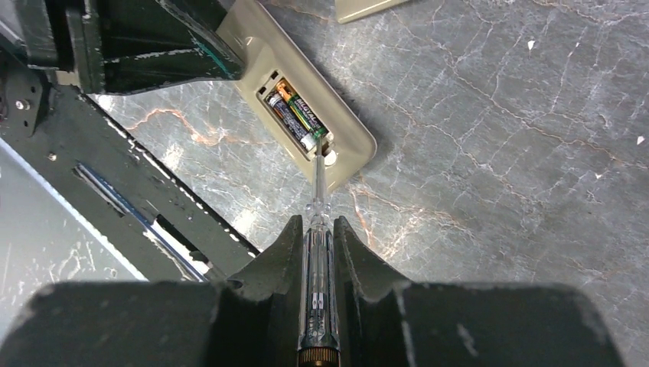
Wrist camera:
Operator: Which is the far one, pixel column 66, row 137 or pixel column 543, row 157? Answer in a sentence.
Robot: Pixel column 66, row 137 is further away.
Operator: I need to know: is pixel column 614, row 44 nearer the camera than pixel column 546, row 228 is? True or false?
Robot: True
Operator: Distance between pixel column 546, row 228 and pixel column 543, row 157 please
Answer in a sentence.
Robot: I get 4.3 centimetres.
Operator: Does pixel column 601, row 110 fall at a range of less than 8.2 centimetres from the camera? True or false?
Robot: False
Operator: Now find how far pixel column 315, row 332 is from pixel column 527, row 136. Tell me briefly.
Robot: About 16.4 centimetres.
